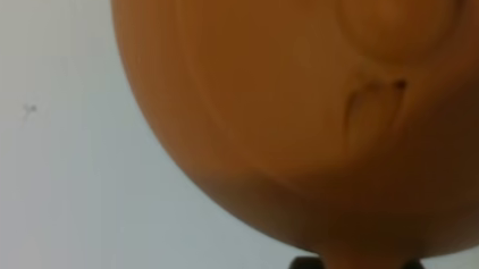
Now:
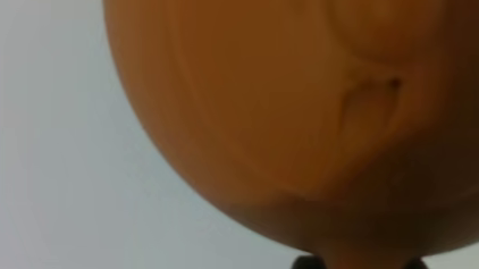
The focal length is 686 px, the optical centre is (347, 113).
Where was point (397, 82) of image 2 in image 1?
moved
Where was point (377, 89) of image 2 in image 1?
moved
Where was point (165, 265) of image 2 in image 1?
out of view
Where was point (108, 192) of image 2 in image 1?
out of view
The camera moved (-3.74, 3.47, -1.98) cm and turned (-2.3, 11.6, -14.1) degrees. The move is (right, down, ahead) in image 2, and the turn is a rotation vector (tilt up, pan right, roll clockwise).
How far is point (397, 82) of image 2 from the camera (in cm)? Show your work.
In image 1: it moved, so can't triangulate
Depth ≈ 9.4 cm
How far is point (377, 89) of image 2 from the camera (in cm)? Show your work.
In image 1: it moved, so can't triangulate
Depth ≈ 9.4 cm
